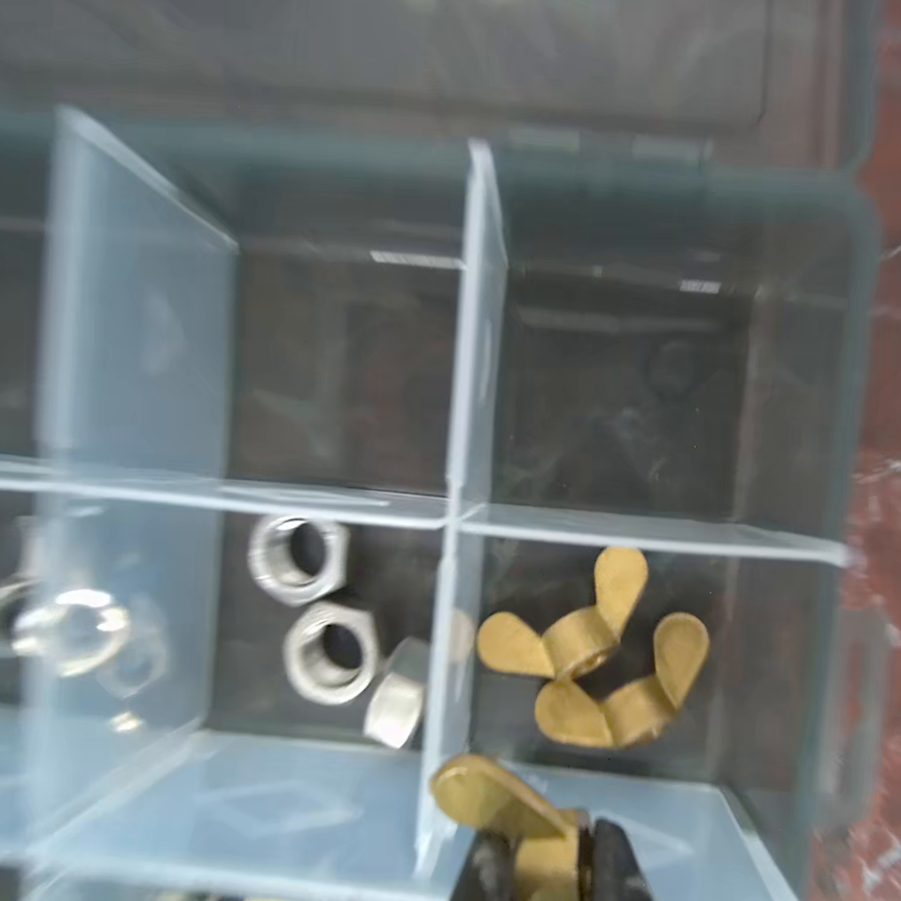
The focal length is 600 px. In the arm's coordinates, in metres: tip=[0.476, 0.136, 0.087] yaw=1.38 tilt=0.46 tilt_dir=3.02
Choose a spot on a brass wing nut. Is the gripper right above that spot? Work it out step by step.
Brass wing nut: at (584, 638)
Going straight down, the gripper lands at: (534, 850)
Error right in the picture ≈ 0.010 m
Error up in the picture ≈ 0.020 m
Picture right, in the arm's axes = (cos(yaw), sin(yaw)) = (cos(1.38), sin(1.38)) = (0.190, 0.982)
Picture up, in the arm's axes = (-sin(yaw), cos(yaw)) = (-0.982, 0.190)
Move = error right · picture right + error up · picture up = 0.010 · (0.190, 0.982) + 0.020 · (-0.982, 0.190) = (-0.018, 0.014) m
Goal = tip + move = (0.476, 0.136) + (-0.018, 0.014) = (0.458, 0.150) m
Length of the move = √((-0.018)² + 0.014²) = 0.023 m
Lined up (within 0.02 m)? 0.023 ≥ 0.02, so no
